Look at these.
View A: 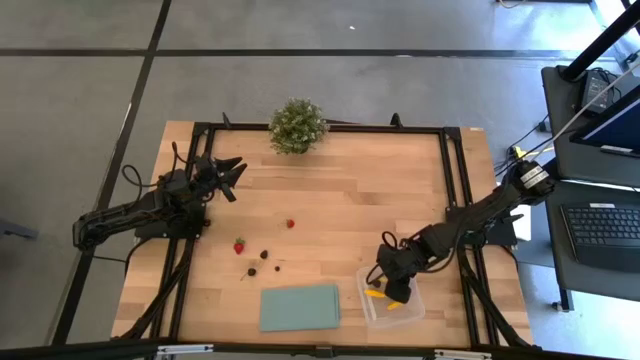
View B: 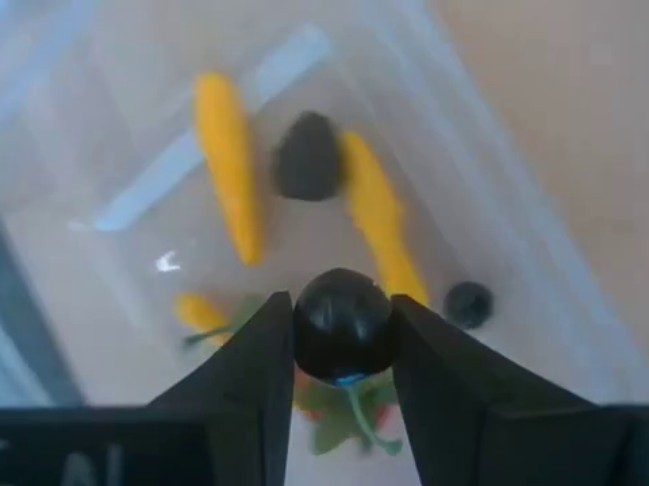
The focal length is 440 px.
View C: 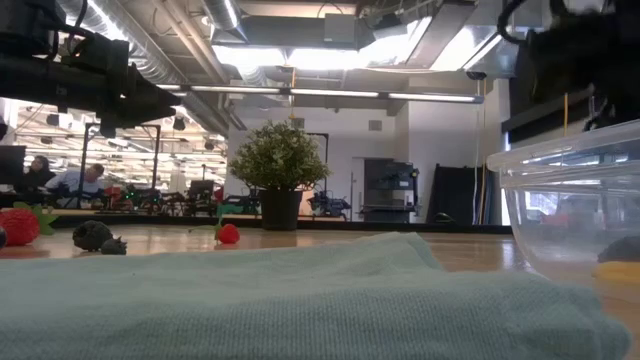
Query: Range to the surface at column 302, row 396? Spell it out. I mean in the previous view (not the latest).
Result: Seventeen centimetres.
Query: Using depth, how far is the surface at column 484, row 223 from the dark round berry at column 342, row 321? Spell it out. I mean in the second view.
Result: Seven centimetres.
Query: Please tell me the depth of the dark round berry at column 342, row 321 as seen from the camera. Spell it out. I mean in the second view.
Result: Nine centimetres.
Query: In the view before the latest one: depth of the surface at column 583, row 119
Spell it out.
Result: Thirteen centimetres.
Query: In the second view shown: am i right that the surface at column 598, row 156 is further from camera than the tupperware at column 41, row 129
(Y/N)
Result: N.
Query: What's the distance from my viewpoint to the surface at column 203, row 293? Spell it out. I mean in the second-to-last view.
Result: Eighteen centimetres.
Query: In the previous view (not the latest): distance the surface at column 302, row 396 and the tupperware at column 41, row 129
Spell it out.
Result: Sixteen centimetres.
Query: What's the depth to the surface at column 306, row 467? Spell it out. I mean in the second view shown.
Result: Eighteen centimetres.
